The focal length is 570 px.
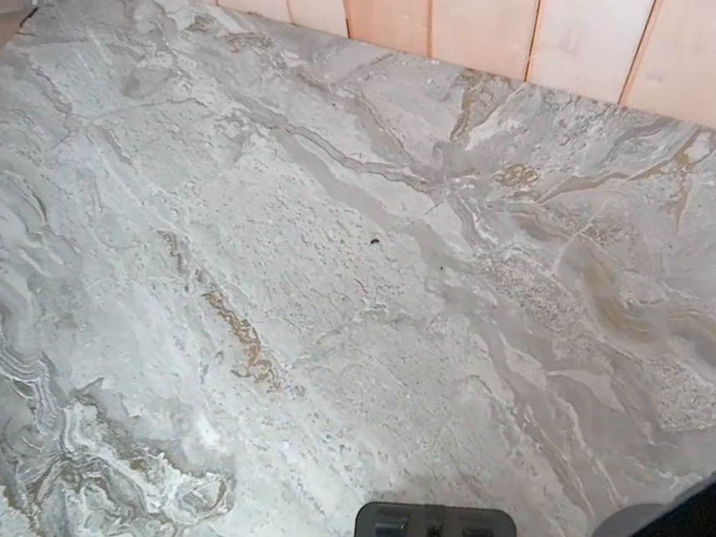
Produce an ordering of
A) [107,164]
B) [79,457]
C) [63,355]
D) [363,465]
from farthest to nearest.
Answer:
[107,164]
[63,355]
[79,457]
[363,465]

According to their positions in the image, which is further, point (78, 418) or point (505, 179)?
point (505, 179)

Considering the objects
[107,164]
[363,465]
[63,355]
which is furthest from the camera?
[107,164]

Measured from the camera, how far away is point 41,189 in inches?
14.85

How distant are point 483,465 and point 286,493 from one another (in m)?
0.093

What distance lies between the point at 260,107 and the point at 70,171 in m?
0.128

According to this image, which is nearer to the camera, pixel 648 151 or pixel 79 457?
pixel 79 457

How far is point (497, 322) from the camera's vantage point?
0.289m

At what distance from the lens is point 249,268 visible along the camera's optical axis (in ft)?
1.071

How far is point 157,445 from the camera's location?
0.917ft

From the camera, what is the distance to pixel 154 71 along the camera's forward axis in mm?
423

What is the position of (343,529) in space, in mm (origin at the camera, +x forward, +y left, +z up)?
(248, 7, -112)

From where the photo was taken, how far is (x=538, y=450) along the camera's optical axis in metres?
0.253

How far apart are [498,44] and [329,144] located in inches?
5.23

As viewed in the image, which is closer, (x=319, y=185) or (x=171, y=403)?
(x=171, y=403)

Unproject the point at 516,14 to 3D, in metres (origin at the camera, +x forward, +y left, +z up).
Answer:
(0.368, -0.101, 0.149)

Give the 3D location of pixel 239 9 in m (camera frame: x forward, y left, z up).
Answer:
(0.471, 0.092, 0.189)

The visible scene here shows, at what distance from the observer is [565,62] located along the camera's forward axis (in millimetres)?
375

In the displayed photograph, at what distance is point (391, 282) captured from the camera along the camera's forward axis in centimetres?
30.9

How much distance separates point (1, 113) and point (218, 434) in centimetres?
28.9

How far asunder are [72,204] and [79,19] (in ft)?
0.576

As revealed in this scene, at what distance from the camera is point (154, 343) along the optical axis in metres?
0.310
